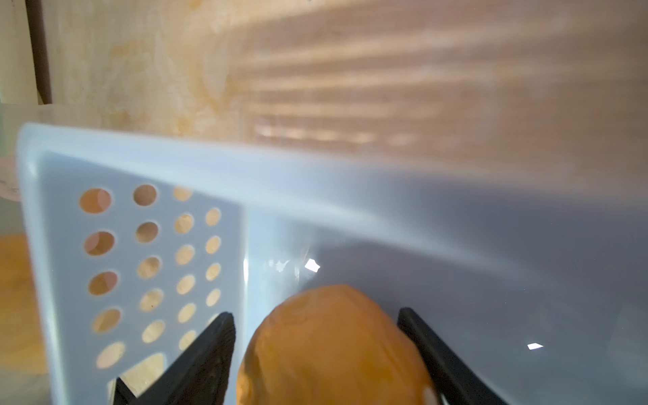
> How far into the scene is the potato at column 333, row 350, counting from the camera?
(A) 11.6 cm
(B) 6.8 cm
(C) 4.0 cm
(B) 6.8 cm
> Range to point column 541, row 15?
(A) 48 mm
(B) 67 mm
(B) 67 mm
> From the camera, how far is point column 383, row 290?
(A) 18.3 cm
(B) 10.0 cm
(B) 10.0 cm
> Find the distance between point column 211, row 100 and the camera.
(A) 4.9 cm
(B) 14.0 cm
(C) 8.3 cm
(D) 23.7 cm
(B) 14.0 cm
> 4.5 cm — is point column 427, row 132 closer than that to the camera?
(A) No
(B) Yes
(A) No
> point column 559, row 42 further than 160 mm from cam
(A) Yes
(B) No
(B) No
